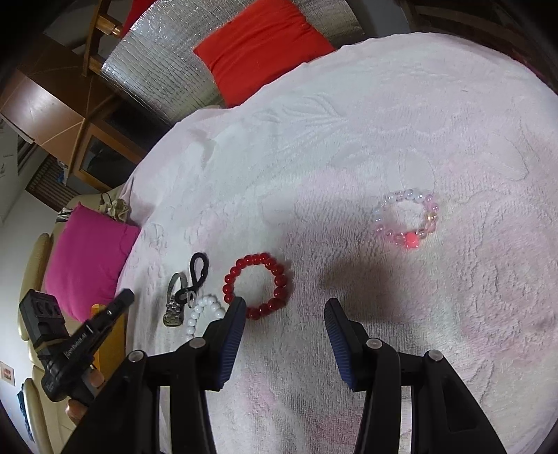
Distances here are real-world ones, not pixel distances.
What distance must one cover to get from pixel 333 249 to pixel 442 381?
114 millimetres

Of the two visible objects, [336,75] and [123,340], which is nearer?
[336,75]

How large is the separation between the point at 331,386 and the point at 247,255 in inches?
5.13

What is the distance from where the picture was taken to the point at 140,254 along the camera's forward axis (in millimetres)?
413

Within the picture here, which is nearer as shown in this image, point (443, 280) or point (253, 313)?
point (443, 280)

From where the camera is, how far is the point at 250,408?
0.132 metres

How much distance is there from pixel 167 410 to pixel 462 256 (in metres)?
0.341

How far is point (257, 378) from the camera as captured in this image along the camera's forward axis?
14.1 centimetres

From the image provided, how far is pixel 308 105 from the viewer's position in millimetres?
257

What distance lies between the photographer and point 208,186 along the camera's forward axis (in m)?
0.315

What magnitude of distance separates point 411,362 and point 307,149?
0.683 feet

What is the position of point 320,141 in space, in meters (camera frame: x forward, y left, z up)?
(0.203, -0.040, 0.108)

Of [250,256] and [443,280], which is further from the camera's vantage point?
[250,256]

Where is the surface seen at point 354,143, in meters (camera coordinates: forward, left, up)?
(0.176, -0.067, 0.096)

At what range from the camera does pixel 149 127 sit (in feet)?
2.564

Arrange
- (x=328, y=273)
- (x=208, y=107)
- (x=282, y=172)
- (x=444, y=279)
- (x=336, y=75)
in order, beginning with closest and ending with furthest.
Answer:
(x=444, y=279) < (x=328, y=273) < (x=282, y=172) < (x=336, y=75) < (x=208, y=107)

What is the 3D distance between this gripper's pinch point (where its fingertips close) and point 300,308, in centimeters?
2.2

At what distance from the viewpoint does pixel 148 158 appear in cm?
57.6

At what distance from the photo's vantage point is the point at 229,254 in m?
0.214

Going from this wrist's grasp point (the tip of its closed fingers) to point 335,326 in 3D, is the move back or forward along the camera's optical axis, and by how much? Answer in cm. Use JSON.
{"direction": "back", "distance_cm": 3.4}

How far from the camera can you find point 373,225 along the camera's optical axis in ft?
0.456

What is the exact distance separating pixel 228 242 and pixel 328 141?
148mm

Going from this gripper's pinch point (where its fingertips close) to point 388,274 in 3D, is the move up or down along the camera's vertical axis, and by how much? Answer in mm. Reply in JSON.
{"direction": "up", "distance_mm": 19}

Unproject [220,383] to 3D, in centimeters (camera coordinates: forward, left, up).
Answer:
(6.6, 2.3, -5.2)

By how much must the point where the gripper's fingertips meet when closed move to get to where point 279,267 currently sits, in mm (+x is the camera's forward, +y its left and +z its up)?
(37, 4, 20)

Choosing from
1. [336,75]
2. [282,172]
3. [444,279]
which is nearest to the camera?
[444,279]

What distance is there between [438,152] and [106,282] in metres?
0.752
